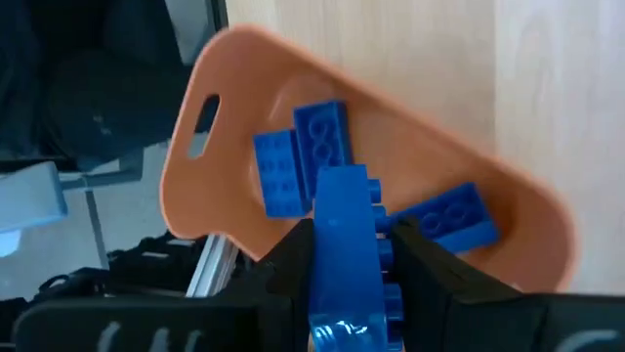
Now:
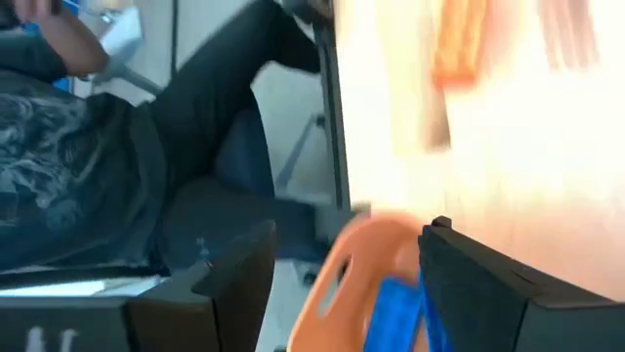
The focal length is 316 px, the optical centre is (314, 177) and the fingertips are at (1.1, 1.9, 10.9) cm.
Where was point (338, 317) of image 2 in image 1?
[214, 158]
